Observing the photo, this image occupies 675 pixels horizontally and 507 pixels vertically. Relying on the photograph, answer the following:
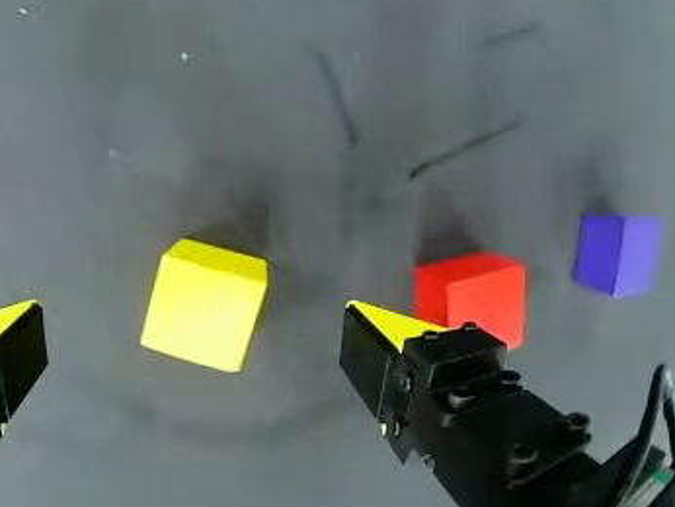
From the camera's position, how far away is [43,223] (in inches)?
5.04

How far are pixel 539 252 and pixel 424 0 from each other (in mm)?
111

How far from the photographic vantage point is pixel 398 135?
0.471 feet

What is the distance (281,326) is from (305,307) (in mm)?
11

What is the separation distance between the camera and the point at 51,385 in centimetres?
14.0

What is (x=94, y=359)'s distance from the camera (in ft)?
0.462

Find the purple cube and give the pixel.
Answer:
[619, 254]

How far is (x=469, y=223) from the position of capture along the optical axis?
0.504 ft

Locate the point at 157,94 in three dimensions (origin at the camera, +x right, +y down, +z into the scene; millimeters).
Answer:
(-62, -56, 127)

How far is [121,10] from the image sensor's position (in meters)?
0.118

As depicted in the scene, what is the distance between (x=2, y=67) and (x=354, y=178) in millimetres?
149

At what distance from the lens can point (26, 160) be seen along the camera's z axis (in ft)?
0.401

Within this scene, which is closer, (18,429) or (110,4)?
(110,4)

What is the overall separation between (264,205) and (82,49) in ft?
0.303

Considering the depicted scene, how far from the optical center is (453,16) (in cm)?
14.0

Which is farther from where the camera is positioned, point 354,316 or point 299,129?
point 299,129

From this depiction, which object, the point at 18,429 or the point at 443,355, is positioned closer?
the point at 443,355

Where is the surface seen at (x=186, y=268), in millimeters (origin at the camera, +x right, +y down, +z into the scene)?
(-41, 5, 109)
